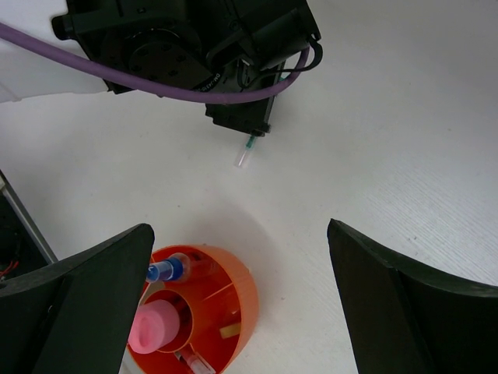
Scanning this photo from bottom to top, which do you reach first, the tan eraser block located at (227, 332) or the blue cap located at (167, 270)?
the tan eraser block

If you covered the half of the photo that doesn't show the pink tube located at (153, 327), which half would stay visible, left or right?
left

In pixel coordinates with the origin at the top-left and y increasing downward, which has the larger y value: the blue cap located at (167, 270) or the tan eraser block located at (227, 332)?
the tan eraser block

